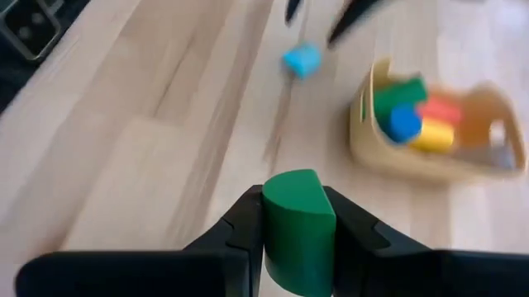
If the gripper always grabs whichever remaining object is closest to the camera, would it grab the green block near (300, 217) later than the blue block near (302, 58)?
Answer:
No
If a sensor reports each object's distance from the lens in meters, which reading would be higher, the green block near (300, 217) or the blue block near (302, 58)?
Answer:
The blue block
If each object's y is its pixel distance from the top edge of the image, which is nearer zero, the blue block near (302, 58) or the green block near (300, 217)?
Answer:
The blue block
